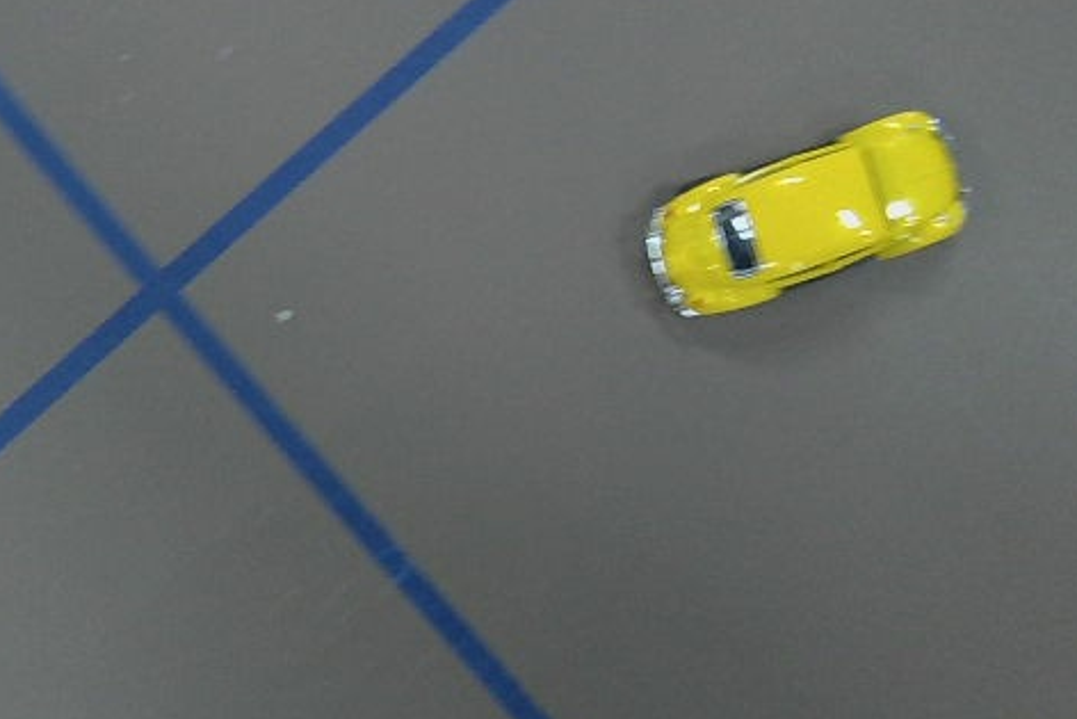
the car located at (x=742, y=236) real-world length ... 4 inches
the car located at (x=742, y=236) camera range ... 14 inches
